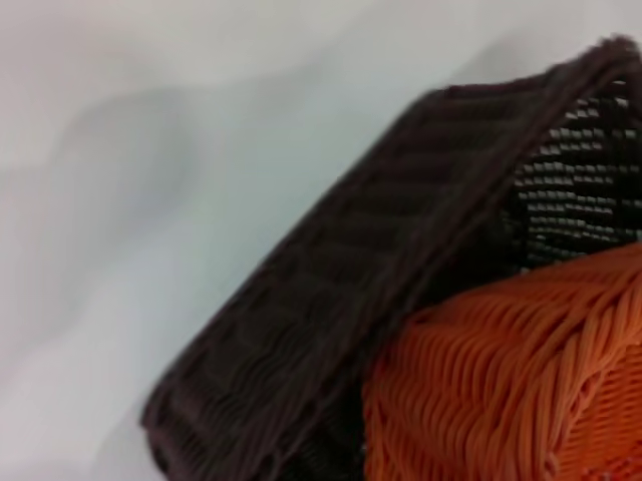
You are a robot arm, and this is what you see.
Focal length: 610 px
Q1. Which one's further back, the spot at pixel [565, 34] or the spot at pixel [127, 28]?
A1. The spot at pixel [565, 34]

Q2. Need the farther of the spot at pixel [20, 30] and the spot at pixel [222, 76] from the camera.
A2. The spot at pixel [222, 76]

Q3. The spot at pixel [283, 69] farther than the spot at pixel [315, 309] by?
A3. 4.1 cm

